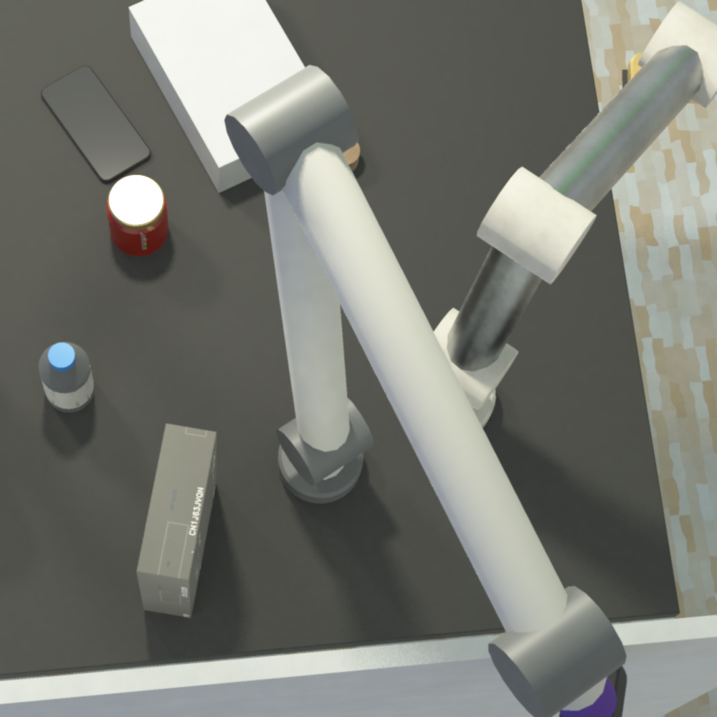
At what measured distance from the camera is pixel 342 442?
2.012 metres

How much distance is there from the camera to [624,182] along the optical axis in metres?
3.316

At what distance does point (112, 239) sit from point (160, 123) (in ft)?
0.578

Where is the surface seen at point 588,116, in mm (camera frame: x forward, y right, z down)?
(2330, 299, -315)

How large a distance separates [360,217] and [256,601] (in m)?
0.754

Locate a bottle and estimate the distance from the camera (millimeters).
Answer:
(67, 376), 2054 millimeters

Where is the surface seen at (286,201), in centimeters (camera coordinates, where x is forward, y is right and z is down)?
(154.3, -6.2, -13.6)

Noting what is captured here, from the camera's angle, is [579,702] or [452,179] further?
[452,179]

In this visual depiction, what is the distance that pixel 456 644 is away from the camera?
64.23 inches

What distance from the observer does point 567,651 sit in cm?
143.2

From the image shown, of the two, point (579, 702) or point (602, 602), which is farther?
point (602, 602)

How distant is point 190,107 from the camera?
2.205 meters

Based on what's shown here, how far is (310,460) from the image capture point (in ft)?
6.584

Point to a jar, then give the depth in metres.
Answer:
(137, 215), 2.133 metres

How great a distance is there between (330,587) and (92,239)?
1.721 ft

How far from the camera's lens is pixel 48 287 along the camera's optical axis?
2198mm

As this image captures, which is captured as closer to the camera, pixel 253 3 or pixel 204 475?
pixel 204 475

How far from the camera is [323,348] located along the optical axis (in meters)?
1.791

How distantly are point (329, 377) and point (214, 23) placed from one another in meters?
0.608
